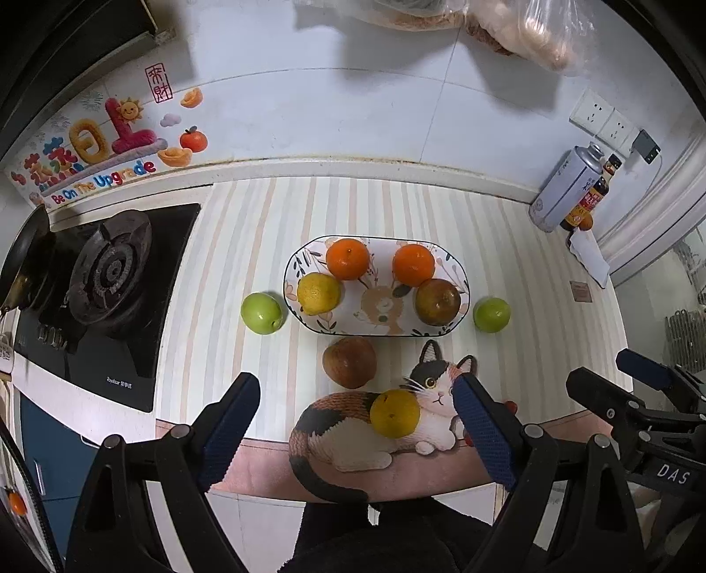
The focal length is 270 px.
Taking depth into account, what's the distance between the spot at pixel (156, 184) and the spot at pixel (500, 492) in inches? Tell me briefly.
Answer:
About 68.3 inches apart.
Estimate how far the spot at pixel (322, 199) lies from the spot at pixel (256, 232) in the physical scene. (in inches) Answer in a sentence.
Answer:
My estimate is 5.4 inches.
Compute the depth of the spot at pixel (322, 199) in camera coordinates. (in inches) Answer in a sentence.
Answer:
Its depth is about 18.9 inches.
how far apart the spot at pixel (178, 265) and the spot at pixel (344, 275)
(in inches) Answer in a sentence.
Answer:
That's roughly 12.0 inches.
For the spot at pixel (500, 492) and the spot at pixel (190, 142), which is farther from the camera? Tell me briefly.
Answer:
the spot at pixel (500, 492)
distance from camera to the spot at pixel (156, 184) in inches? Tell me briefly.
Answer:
Roughly 17.9 inches from the viewpoint.
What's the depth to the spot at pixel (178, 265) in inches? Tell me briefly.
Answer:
Approximately 16.1 inches.
